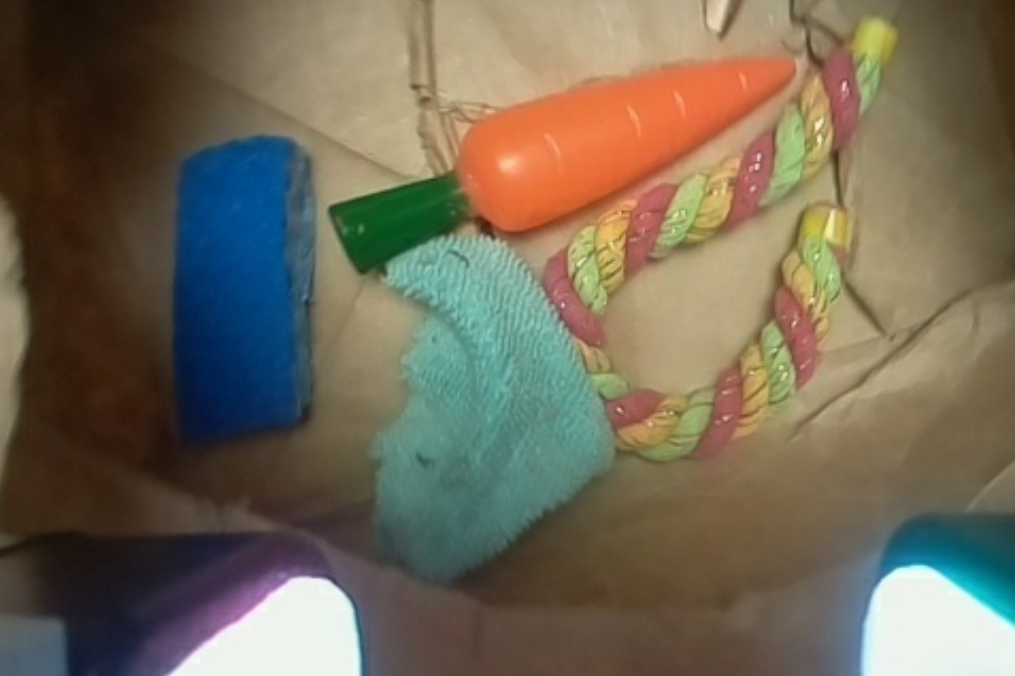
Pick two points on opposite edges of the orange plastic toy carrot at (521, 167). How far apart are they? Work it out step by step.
True size ≈ 12.3 cm
Opposite edges: (342, 239), (792, 59)
Size in pixels = √((792 - 342)² + (239 - 59)²) = 485 px
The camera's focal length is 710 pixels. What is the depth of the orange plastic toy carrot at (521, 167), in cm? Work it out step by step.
Distance from the camera = focal length × true size / size in pixels = 710 × 12.3 / 485 = 18.0 cm
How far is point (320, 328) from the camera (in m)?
0.173
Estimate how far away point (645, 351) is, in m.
0.192
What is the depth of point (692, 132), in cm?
17.7
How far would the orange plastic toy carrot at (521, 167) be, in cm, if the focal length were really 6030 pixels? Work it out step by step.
Distance from the camera = focal length × true size / size in pixels = 6030 × 12.3 / 485 = 152.9 cm
